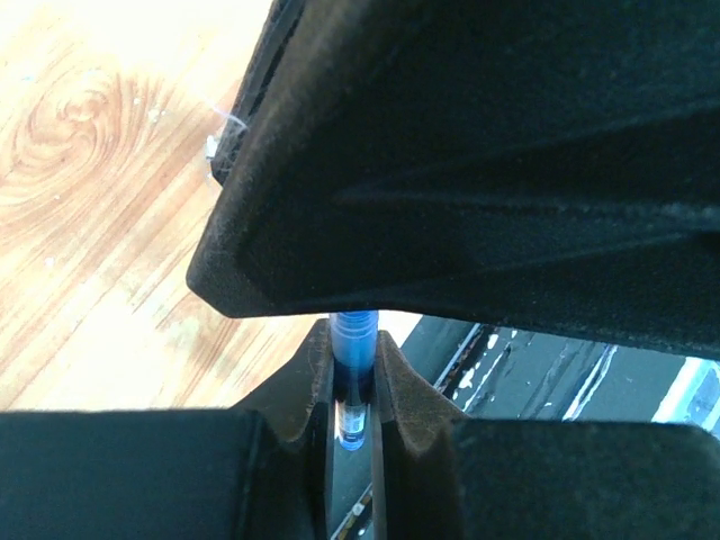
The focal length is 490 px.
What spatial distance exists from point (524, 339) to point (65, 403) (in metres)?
0.211

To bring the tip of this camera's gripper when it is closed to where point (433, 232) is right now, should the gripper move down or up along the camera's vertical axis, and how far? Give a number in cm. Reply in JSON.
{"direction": "up", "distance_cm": 2.4}

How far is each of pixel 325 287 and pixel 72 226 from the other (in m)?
0.158

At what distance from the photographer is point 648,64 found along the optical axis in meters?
0.036

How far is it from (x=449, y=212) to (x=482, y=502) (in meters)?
0.029

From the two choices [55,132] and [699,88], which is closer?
[699,88]

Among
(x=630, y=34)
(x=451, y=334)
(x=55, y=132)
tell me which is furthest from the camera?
(x=451, y=334)

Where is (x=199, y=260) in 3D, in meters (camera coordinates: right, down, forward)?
(-0.023, -0.001, 0.069)

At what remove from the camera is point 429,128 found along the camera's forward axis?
0.138 feet

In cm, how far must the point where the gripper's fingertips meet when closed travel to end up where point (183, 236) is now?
9.1

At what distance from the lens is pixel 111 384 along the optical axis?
19.1 centimetres

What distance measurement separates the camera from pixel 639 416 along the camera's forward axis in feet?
0.900

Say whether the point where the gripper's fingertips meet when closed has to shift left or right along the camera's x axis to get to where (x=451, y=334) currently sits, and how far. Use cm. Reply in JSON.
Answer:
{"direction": "right", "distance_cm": 4.7}

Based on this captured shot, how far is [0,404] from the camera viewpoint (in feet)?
0.585

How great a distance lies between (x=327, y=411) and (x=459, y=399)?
0.173 m

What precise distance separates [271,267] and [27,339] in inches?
6.53

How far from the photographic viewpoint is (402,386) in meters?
0.094

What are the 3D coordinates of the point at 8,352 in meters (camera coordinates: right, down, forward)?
(-0.132, 0.031, 0.179)

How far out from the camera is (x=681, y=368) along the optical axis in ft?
0.929

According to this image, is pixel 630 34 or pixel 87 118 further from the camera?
pixel 87 118

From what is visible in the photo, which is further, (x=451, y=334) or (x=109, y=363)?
(x=451, y=334)

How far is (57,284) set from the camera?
0.183 m

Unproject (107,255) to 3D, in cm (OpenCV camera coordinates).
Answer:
(-9.9, -0.5, 18.8)

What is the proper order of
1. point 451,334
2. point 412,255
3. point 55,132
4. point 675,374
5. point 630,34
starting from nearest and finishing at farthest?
point 630,34 < point 412,255 < point 55,132 < point 451,334 < point 675,374

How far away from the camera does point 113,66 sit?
18.7cm

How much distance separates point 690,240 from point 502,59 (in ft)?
0.108

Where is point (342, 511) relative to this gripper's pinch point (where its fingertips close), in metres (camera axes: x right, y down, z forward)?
(-0.007, 0.094, 0.078)
